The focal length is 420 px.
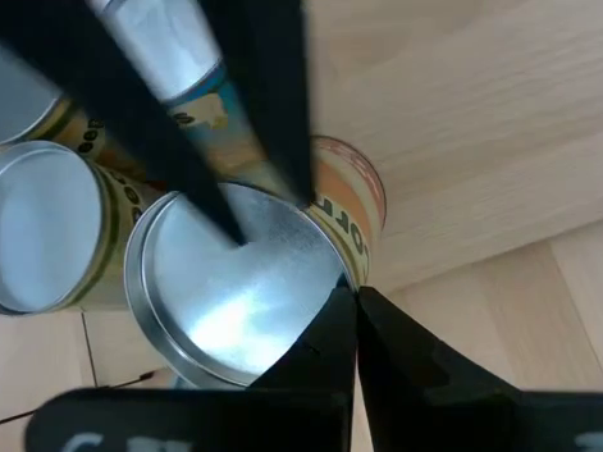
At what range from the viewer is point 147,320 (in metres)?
0.132

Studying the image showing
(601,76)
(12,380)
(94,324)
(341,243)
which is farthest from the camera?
(12,380)

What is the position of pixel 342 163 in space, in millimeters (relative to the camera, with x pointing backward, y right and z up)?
(-151, 15, 23)

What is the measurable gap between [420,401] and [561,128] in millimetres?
211

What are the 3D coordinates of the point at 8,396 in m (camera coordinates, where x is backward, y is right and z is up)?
(-0.311, -0.219, -0.127)

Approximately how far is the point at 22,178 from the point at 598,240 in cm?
29.7

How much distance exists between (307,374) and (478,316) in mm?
214

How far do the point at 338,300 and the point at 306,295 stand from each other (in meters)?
0.029

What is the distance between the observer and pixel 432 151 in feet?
0.742

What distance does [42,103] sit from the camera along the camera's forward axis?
6.70 inches

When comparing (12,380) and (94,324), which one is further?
(12,380)

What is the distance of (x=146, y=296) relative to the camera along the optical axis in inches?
5.21

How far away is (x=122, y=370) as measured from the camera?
24.6 cm

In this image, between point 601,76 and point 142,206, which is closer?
point 142,206

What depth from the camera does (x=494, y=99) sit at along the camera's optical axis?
8.80 inches

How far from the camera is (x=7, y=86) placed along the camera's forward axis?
0.178m

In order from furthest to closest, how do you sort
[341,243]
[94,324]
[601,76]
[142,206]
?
[94,324]
[601,76]
[142,206]
[341,243]

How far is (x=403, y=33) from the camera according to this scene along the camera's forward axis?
0.794 feet

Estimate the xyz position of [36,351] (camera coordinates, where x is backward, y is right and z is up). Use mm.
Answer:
(-313, -199, -94)

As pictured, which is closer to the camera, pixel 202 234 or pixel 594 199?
pixel 202 234

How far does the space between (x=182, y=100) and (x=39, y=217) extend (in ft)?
0.240

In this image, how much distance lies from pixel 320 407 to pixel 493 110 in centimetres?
22.8

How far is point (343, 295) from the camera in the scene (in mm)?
99
